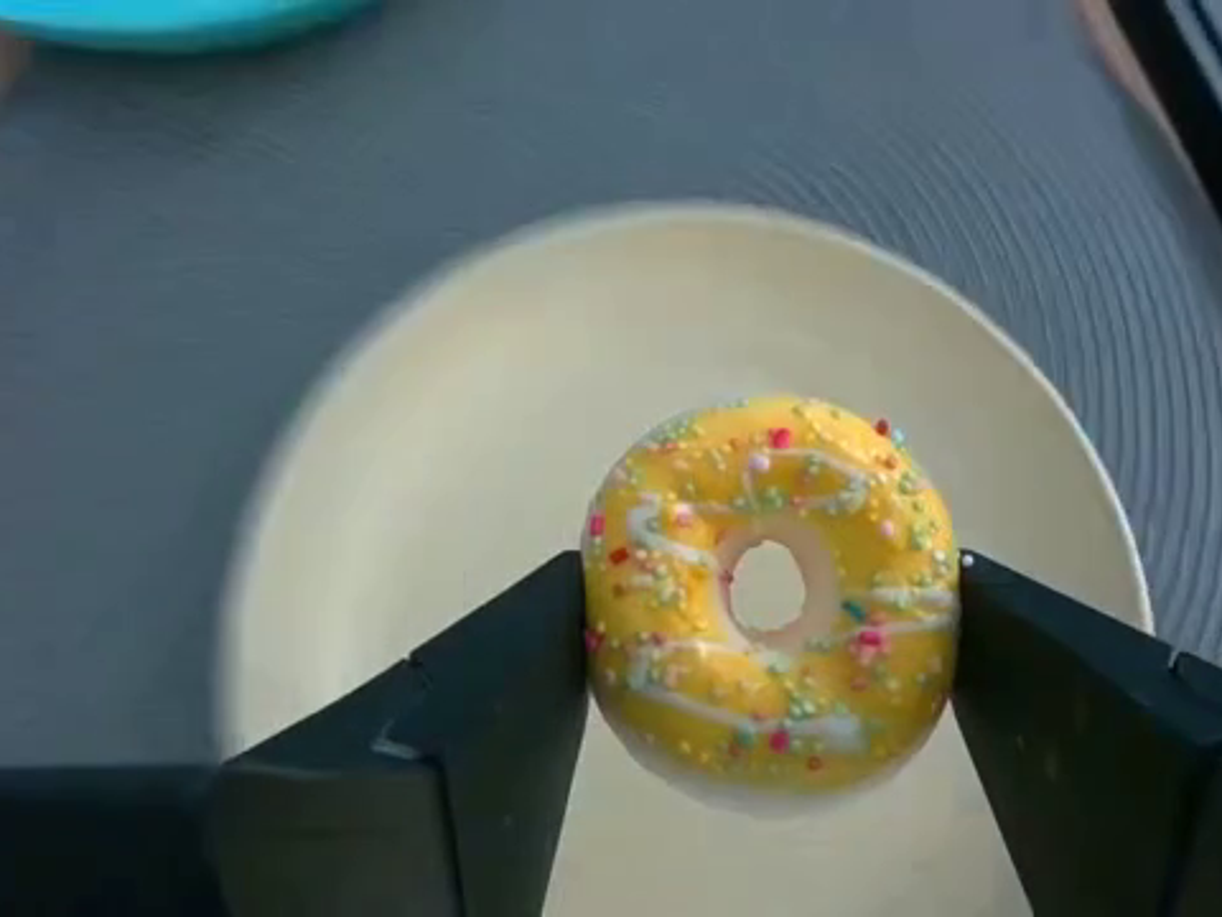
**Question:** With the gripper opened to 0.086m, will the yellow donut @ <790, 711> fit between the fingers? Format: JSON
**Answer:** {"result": true}

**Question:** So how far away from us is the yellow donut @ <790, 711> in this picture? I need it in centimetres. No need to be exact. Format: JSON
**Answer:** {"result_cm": 9}

